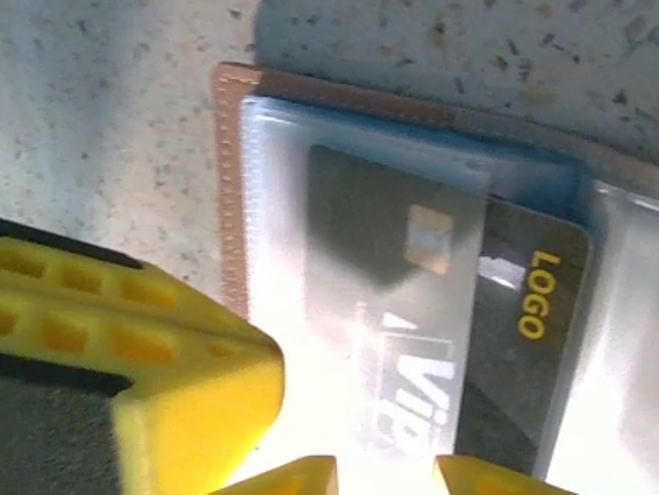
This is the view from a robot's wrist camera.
> Depth to point (293, 273), please. In centimeters, please.
13.3 cm
> distance from camera to point (607, 456)? In centimeters, please.
9.8 cm
> how far point (92, 405) from point (242, 51)
In centimeters, please.
8.3 cm
